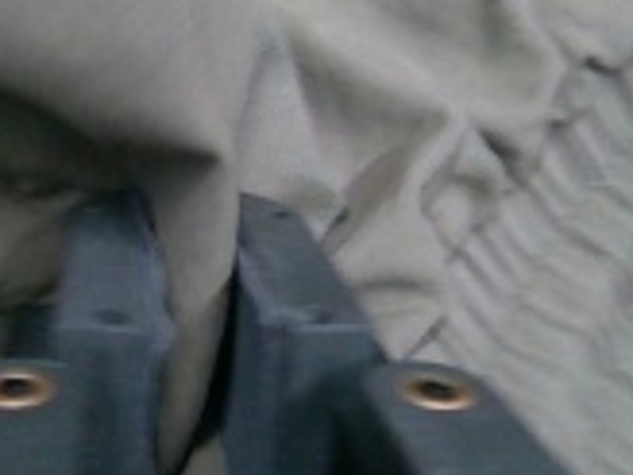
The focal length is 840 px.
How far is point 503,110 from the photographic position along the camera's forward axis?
18.9 cm

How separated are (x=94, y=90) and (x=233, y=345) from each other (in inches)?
1.16

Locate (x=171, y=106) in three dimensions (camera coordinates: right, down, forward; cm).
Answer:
(-1.5, -1.4, 8.5)

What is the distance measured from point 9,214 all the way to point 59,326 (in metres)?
0.026

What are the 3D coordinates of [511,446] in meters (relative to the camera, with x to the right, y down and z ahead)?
(0.014, 0.016, 0.069)

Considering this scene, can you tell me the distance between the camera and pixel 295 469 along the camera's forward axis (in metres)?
0.078

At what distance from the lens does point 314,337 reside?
0.250 ft

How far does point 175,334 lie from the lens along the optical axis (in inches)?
3.29

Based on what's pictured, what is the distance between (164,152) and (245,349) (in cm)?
2.2

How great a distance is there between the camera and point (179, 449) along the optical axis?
8.5 centimetres

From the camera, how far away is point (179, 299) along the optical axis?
0.086 m

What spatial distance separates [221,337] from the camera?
0.290 ft

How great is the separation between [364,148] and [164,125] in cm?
8.7

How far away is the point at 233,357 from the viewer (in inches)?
3.37

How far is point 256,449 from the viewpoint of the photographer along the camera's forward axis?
0.262 ft

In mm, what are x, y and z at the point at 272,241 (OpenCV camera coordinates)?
(-5, 0, 92)
